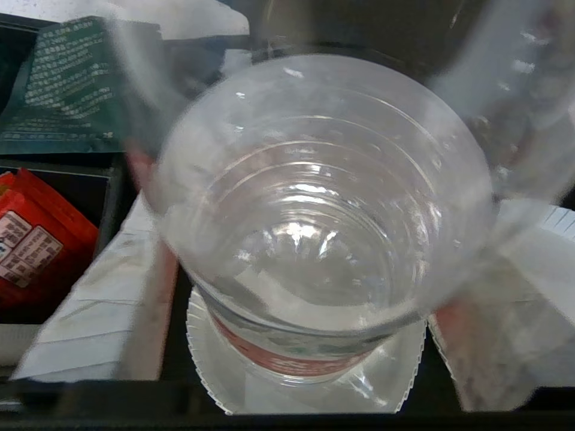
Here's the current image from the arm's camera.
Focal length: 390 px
Where along the depth axis is pixel (80, 133), counting from the camera, in cm?
14.7 cm.
Give the depth of pixel (24, 296) relative to the camera. Report lengths in cm.
14.0 cm.
If I'm looking through this camera, how far away is pixel (37, 208), in cm?
13.9 cm.
What distance separates pixel (34, 227) from the camera, in cm?
13.9 cm.
